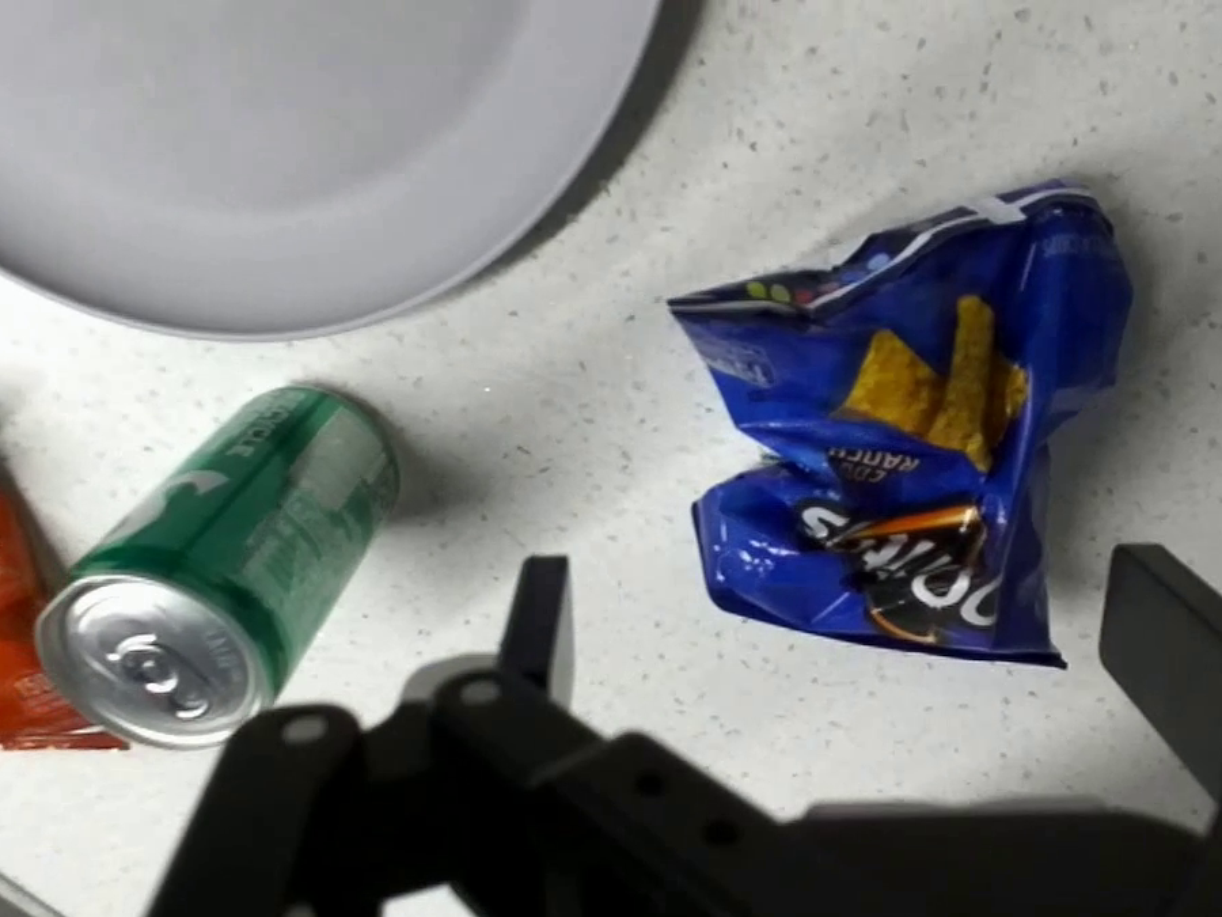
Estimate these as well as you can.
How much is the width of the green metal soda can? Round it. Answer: 5 cm
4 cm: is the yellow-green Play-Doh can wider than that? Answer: No yellow-green Play-Doh can visible
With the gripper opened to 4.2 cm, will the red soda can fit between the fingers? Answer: No red soda can in view
